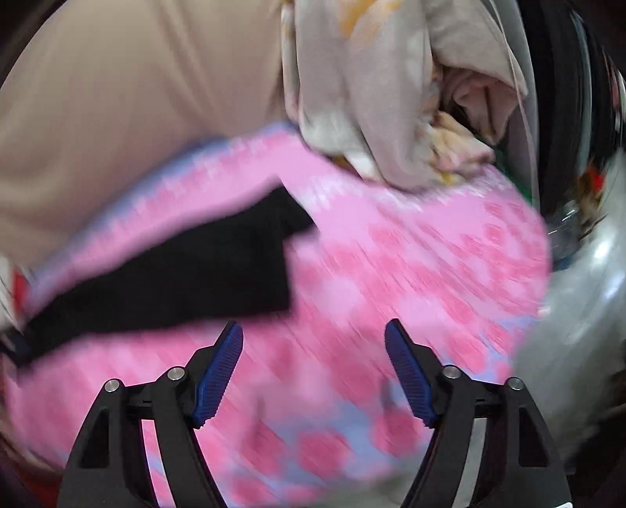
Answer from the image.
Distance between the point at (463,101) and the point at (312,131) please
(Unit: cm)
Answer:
30.4 cm or so.
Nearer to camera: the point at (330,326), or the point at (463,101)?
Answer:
Looks like the point at (330,326).
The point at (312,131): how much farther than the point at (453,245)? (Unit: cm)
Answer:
by 14.0 cm
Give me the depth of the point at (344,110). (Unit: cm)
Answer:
I'd say 35.0 cm.
